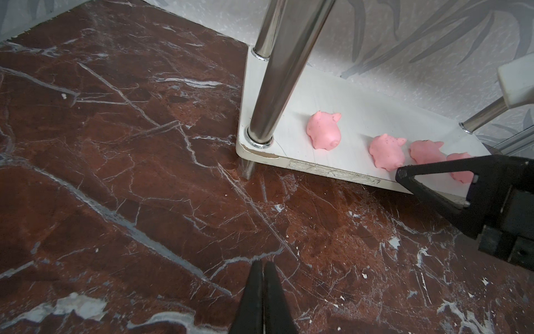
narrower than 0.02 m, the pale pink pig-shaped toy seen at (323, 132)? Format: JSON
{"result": false}

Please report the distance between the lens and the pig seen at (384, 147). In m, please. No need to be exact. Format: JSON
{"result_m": 0.22}

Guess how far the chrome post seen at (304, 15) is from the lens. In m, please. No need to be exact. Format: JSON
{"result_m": 0.11}

